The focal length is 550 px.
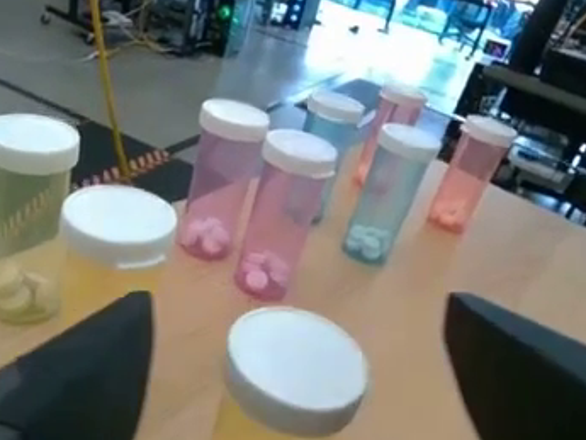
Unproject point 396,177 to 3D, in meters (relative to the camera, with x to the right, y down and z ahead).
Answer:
(0.044, -0.018, 0.243)

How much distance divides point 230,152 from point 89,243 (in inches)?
3.89

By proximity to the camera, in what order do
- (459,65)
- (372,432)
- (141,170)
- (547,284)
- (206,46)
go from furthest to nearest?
(459,65), (206,46), (141,170), (547,284), (372,432)

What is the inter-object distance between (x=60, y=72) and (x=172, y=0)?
151.0 centimetres

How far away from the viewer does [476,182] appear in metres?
0.311

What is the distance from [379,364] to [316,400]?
0.115m

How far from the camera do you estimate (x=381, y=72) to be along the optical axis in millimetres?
4930

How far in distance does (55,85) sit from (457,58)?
11.456ft

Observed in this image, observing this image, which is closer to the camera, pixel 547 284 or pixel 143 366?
pixel 143 366

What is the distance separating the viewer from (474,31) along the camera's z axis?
15.938 ft

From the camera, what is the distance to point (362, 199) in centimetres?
25.6

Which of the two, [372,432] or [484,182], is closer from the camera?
[372,432]

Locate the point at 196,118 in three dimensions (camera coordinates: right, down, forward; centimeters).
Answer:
(-56.5, -58.7, 314.6)

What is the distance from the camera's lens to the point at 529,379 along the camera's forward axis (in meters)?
0.080

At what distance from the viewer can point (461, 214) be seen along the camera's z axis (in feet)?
1.050

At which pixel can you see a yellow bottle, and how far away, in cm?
(287, 410), 9.1 cm

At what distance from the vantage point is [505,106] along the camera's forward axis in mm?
990

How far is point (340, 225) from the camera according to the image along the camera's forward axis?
288 millimetres
